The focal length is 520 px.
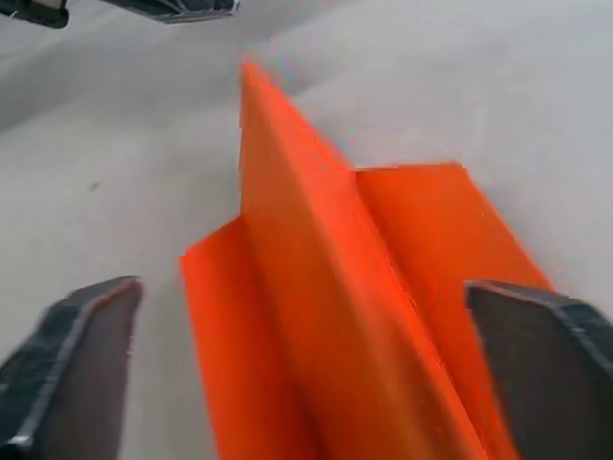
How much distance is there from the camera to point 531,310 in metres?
0.08

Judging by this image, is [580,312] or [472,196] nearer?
[580,312]

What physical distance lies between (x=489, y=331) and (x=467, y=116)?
0.364ft

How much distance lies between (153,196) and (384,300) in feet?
0.37

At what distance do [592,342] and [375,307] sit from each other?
4.8 cm

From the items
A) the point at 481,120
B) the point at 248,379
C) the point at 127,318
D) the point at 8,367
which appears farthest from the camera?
the point at 481,120

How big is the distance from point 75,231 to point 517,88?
17.3 cm

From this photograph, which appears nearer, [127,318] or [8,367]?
[8,367]

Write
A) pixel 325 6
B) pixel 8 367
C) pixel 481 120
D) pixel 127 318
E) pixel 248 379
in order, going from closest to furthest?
1. pixel 8 367
2. pixel 127 318
3. pixel 248 379
4. pixel 481 120
5. pixel 325 6

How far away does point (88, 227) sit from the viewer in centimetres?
19.5

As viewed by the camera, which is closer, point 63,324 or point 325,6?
point 63,324

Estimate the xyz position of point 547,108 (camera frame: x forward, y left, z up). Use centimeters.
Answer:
(18.4, -8.2, 4.1)

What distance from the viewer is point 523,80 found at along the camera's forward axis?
195 millimetres

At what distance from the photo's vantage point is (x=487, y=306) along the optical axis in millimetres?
100

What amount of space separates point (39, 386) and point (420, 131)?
0.16 meters

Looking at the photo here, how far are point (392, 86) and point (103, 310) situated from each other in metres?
0.16

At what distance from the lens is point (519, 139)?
0.18m

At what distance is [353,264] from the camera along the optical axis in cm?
12.2

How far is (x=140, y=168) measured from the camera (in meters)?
0.21

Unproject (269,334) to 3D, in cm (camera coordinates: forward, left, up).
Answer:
(14.6, 1.0, -2.9)

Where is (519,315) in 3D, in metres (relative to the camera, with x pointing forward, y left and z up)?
(0.088, -0.035, -0.014)

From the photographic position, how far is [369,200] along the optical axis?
16.3cm

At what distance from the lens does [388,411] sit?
103 mm
